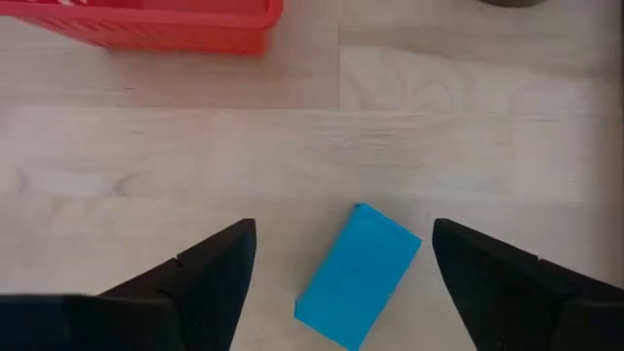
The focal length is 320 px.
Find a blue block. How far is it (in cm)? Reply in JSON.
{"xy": [341, 303], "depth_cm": 14.5}
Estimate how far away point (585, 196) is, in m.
0.169
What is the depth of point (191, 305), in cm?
6.3
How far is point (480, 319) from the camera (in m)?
0.081
